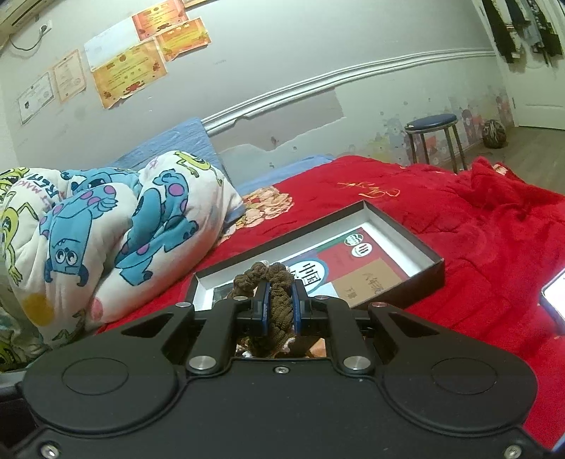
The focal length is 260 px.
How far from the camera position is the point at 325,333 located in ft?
0.296

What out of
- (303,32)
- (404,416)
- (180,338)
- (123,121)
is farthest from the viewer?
(303,32)

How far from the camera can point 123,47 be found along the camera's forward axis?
96.9 centimetres

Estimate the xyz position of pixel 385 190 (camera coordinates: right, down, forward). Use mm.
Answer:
(211, -64, 507)

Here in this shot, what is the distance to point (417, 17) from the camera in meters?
1.302

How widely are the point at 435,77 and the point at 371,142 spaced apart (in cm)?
81.4

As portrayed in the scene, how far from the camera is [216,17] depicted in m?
1.059

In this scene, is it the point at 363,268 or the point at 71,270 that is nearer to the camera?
the point at 363,268

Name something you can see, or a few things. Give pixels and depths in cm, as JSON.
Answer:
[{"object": "box", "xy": [393, 240], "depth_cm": 34.9}, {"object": "brown knitted scrunchie", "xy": [279, 299], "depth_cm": 13.1}]

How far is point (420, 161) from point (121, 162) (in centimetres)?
169.9

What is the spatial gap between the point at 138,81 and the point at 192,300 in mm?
1222

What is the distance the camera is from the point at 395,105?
142.8 cm

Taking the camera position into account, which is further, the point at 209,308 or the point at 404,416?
the point at 209,308

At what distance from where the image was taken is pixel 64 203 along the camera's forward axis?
0.476 m

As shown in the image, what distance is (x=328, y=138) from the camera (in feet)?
4.533

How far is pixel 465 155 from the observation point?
1628 mm

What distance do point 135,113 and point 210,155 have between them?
0.470 m

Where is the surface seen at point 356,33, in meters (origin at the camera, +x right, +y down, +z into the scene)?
(0.459, -1.145, 1.255)
